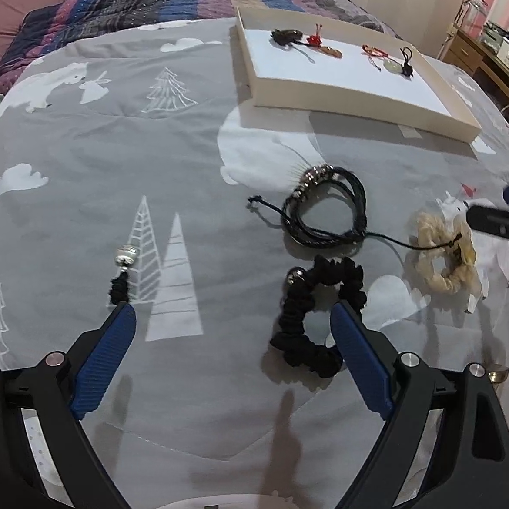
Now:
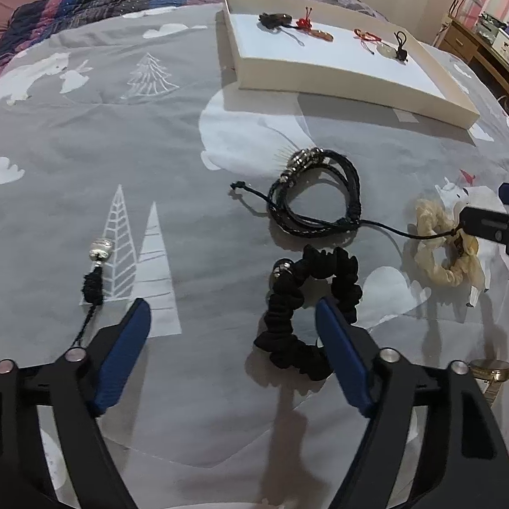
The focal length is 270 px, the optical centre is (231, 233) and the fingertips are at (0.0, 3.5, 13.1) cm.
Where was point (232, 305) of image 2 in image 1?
[249, 309]
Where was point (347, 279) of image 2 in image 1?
[353, 286]
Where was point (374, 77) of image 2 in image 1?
[381, 96]
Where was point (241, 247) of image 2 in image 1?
[257, 256]
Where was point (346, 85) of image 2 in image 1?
[354, 103]
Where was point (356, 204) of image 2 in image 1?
[363, 218]
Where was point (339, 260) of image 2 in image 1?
[347, 269]
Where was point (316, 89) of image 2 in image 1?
[326, 107]
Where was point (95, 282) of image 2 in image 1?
[121, 286]
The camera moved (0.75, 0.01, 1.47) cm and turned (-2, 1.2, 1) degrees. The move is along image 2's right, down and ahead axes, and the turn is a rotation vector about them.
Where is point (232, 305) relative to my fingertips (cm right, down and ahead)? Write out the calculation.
In image 1: (249, 309)
Lens distortion: too large to triangulate
Depth by eye ≈ 14.4 cm
Right of the camera ≈ 0.1 cm
Down from the camera ≈ 4.0 cm
From the fingertips = (right, down, depth) - fingertips = (0.1, 4.0, 14.4) - (0.0, 3.5, 13.1) = (0.1, 0.5, 1.3) cm
Is that point where the fingertips would close? maybe
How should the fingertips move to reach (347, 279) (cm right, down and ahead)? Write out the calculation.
In image 1: (353, 286)
Lens distortion: too large to triangulate
Depth by eye ≈ 13.9 cm
Right of the camera ≈ 6.5 cm
Down from the camera ≈ 2.6 cm
From the fingertips = (right, down, depth) - fingertips = (6.5, 2.6, 13.9) - (0.0, 3.5, 13.1) = (6.5, -0.9, 0.8) cm
Is that point where the fingertips would close? no
